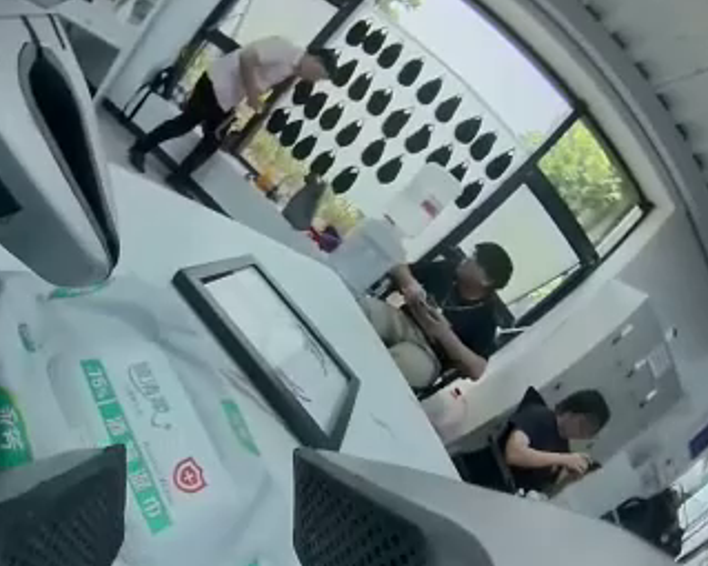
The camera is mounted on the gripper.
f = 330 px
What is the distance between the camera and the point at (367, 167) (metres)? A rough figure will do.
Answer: 2.58m.
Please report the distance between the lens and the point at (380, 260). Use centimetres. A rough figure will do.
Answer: 214cm.
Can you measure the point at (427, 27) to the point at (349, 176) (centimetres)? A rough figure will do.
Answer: 129cm.
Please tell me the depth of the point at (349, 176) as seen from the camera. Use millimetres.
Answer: 2594mm.
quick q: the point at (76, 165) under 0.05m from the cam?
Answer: No.
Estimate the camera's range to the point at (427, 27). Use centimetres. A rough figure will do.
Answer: 230cm.
